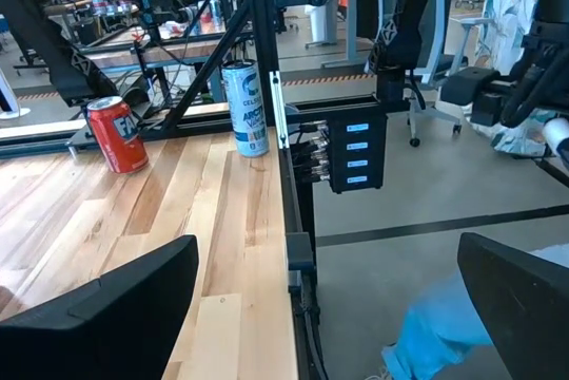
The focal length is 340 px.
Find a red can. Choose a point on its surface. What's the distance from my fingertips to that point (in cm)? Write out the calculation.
Where the fingertips would meet: pixel (329, 252), depth ≈ 11.0 cm
Red can: pixel (111, 117), depth ≈ 54.6 cm
Forward = object depth - fingertip depth = 54.6 - 11.0 = 43.6 cm
Right of the fingertips ≈ -31.0 cm
Down from the fingertips ≈ -14.0 cm
Total distance = √(forward² + right² + down²) = √(43.6² + (-31.0)² + (-14.0)²) = 55.3 cm
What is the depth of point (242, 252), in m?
0.42
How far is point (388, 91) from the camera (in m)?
0.72
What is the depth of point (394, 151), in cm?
238.8
